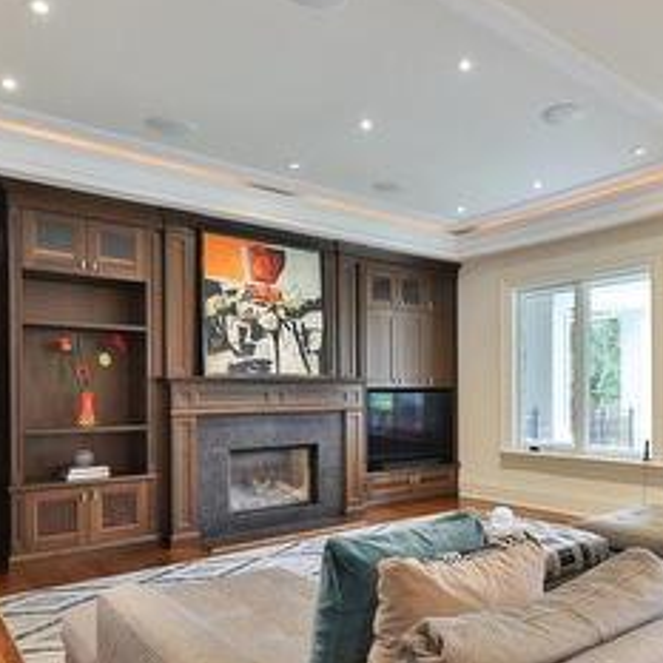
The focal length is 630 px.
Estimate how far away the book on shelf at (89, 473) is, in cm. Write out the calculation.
Opposite edges: (63, 473), (111, 473)
Actual size ≈ 34.4 cm
Size in the image = 111 - 63 = 48 px
Distance from the camera = focal length · actual size / size in the image = 630 · 34.4 / 48 = 451.5 cm
